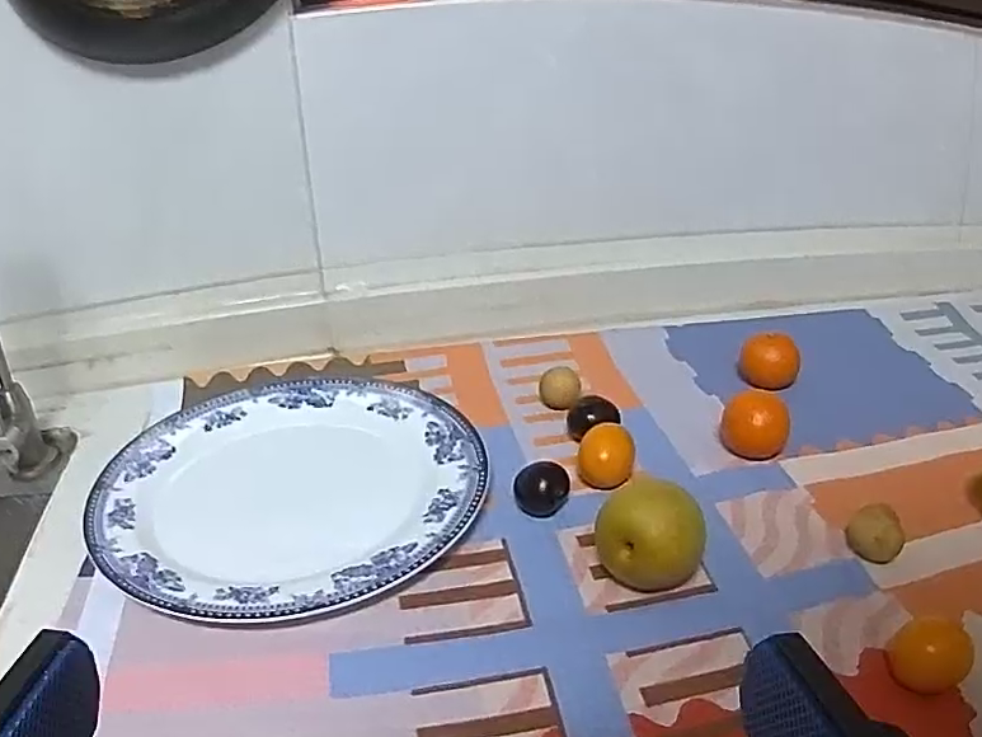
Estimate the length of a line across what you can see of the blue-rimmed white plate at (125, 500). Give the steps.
Actual size ≈ 21.6 cm
Edge pixels: (87, 546), (487, 457)
Size in the image = √((487 - 87)² + (546 - 457)²) = 410 px
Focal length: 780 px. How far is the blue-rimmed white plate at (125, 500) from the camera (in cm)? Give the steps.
Distance = focal length · actual size / size in the image = 780 · 21.6 / 410 = 41.1 cm
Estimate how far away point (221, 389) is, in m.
0.530
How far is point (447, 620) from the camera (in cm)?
32.9
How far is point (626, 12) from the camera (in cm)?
48.7
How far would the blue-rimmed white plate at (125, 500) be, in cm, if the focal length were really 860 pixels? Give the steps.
Distance = focal length · actual size / size in the image = 860 · 21.6 / 410 = 45.3 cm
